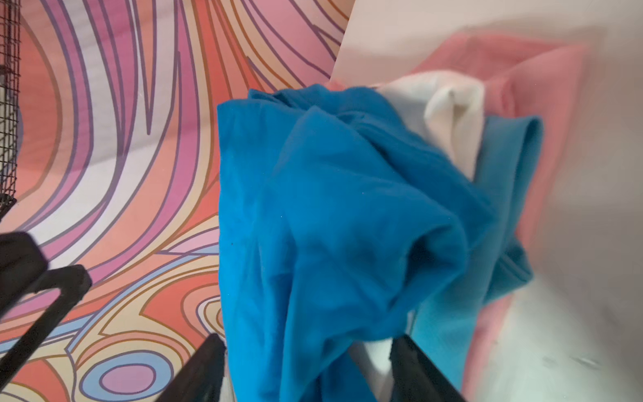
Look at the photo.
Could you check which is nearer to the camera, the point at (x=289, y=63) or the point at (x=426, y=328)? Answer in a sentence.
Of the point at (x=289, y=63) and the point at (x=426, y=328), the lower depth value goes to the point at (x=426, y=328).
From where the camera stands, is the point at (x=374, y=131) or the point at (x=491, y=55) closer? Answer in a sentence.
Of the point at (x=491, y=55) and the point at (x=374, y=131), the one nearer the lens is the point at (x=374, y=131).
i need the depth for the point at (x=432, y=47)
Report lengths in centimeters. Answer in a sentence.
The range from the camera to the point at (x=432, y=47) is 19.0 centimeters.
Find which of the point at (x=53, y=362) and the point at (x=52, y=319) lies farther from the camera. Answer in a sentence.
Of the point at (x=53, y=362) and the point at (x=52, y=319), the one with the larger depth is the point at (x=53, y=362).
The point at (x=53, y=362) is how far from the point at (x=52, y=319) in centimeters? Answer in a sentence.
The point at (x=52, y=319) and the point at (x=53, y=362) sit about 32.0 centimeters from each other.
